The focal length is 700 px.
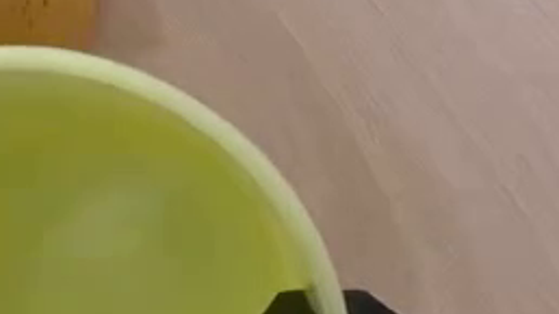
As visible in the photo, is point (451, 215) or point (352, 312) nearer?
point (352, 312)

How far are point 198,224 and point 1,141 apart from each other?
0.130ft

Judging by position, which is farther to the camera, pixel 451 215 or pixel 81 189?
pixel 451 215

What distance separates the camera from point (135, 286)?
0.140m

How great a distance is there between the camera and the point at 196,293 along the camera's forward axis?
0.139m

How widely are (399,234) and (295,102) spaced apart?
41 millimetres

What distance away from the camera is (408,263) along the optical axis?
172 mm

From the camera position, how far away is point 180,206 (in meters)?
0.135

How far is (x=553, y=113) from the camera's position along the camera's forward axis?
169 millimetres

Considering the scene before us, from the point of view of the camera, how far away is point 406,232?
172mm

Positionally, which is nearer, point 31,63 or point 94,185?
point 31,63

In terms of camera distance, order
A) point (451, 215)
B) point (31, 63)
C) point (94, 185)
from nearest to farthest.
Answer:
1. point (31, 63)
2. point (94, 185)
3. point (451, 215)

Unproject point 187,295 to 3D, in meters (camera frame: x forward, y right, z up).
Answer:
(0.139, -0.019, -0.028)

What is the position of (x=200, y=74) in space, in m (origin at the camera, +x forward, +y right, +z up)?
(0.175, -0.020, 0.020)

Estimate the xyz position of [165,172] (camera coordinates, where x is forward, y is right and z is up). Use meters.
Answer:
(0.131, -0.021, -0.003)

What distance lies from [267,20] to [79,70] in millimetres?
87

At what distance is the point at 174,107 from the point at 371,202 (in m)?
0.088

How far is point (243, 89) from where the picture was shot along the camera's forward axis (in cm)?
17.4

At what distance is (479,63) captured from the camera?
171mm

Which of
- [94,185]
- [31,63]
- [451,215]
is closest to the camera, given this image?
[31,63]

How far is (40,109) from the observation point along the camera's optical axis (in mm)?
108

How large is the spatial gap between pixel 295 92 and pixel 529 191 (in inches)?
2.42
